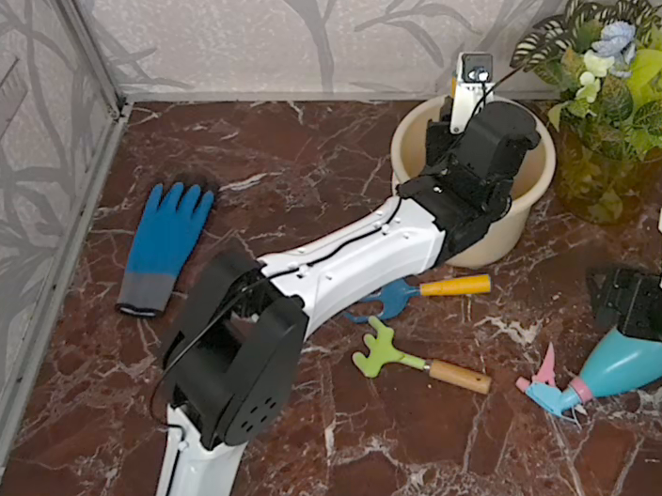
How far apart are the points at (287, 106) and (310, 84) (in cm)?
6.5
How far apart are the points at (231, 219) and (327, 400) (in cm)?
33.1
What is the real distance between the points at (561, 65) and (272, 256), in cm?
53.6
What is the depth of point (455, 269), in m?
1.011
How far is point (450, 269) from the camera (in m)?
1.011
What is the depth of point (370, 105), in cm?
123.0
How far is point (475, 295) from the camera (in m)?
0.984
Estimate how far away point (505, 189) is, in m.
0.707
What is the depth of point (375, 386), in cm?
90.2
